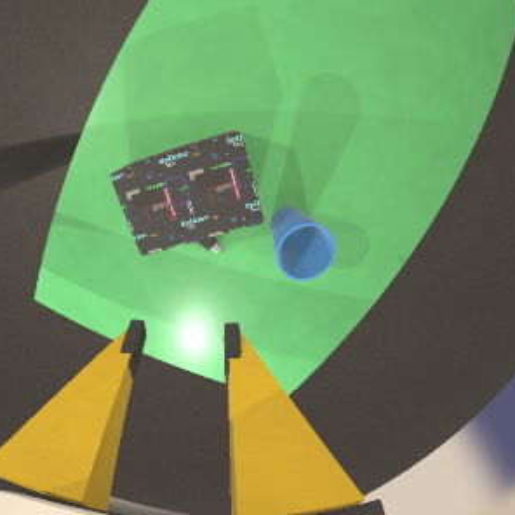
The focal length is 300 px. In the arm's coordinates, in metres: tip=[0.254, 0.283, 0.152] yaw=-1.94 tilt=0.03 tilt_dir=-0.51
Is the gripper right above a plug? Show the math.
Plug: pixel (211, 244)
Spot straight below the gripper: (204, 193)
Gap right in the picture ≈ 0.007 m
Gap up in the picture ≈ -0.083 m
Picture right, in the arm's axes = (cos(yaw), sin(yaw)) = (cos(-1.94), sin(-1.94)) = (-0.361, -0.933)
Picture up, in the arm's axes = (-sin(yaw), cos(yaw)) = (0.933, -0.361)
Move = gap right * picture right + gap up * picture up = 0.007 * (-0.361, -0.933) + (-0.083) * (0.933, -0.361) = (-0.080, 0.023) m
New position = tip + move = (0.254, 0.283) + (-0.080, 0.023) = (0.174, 0.306) m
Distance to move = sqrt((-0.080)^2 + 0.023^2) = 0.083 m
Lined up (within 0.02 m)? 0.083 >= 0.02, so no
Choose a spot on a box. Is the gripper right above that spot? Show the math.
Box: pixel (188, 193)
Spot straight below the gripper: (204, 193)
Gap right in the picture ≈ -0.015 m
Gap up in the picture ≈ 0.000 m
Picture right, in the arm's axes = (cos(yaw), sin(yaw)) = (cos(-1.94), sin(-1.94)) = (-0.361, -0.933)
Picture up, in the arm's axes = (-sin(yaw), cos(yaw)) = (0.933, -0.361)
Move = gap right * picture right + gap up * picture up = -0.015 * (-0.361, -0.933) + 0.000 * (0.933, -0.361) = (0.005, 0.014) m
New position = tip + move = (0.254, 0.283) + (0.005, 0.014) = (0.259, 0.297) m
Distance to move = sqrt(0.005^2 + 0.014^2) = 0.015 m
Lined up (within 0.02 m)? 0.015 < 0.02, so yes
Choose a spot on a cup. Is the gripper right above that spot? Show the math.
Cup: pixel (301, 246)
Spot straight below the gripper: (204, 193)
Gap right in the picture ≈ 0.119 m
Gap up in the picture ≈ -0.076 m
Picture right, in the arm's axes = (cos(yaw), sin(yaw)) = (cos(-1.94), sin(-1.94)) = (-0.361, -0.933)
Picture up, in the arm's axes = (-sin(yaw), cos(yaw)) = (0.933, -0.361)
Move = gap right * picture right + gap up * picture up = 0.119 * (-0.361, -0.933) + (-0.076) * (0.933, -0.361) = (-0.114, -0.084) m
New position = tip + move = (0.254, 0.283) + (-0.114, -0.084) = (0.140, 0.199) m
Distance to move = sqrt((-0.114)^2 + (-0.084)^2) = 0.142 m
Lined up (within 0.02 m)? 0.142 >= 0.02, so no
